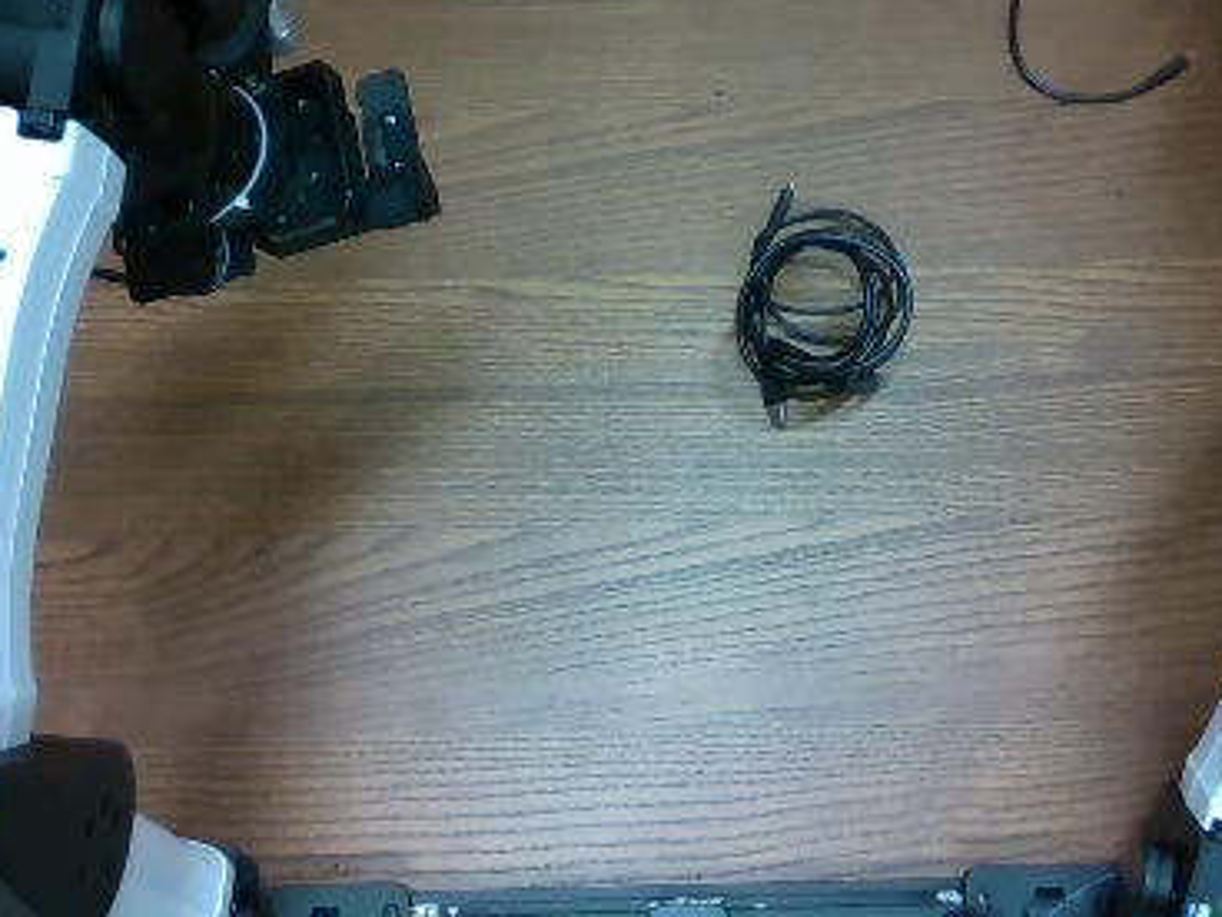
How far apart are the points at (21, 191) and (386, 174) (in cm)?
20.3
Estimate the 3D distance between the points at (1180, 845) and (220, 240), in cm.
51.3
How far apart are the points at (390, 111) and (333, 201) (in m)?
0.05
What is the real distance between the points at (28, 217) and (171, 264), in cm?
18.6
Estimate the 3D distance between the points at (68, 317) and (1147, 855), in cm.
54.6
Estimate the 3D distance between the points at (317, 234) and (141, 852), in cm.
24.8
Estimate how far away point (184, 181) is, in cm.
55.1
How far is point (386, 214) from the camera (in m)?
0.61
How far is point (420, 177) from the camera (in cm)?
60.7
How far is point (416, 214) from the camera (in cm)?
61.0
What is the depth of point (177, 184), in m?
0.56
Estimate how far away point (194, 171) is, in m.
0.55
